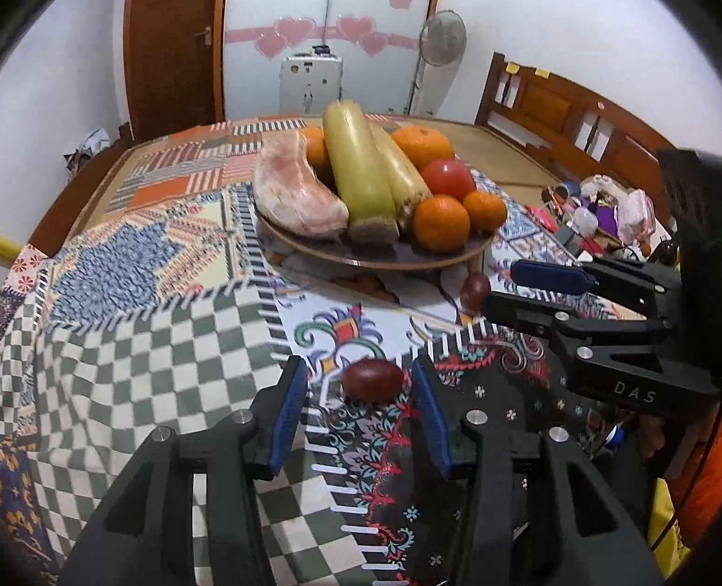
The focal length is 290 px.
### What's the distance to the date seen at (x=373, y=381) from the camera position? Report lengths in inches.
4.7 inches

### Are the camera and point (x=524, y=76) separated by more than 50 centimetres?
yes

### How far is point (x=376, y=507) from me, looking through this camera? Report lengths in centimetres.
9.3 centimetres

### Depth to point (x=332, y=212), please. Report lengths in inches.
6.4 inches

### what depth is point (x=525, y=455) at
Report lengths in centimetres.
6.1 centimetres

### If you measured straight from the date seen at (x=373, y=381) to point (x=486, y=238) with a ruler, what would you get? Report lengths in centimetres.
13.0 centimetres

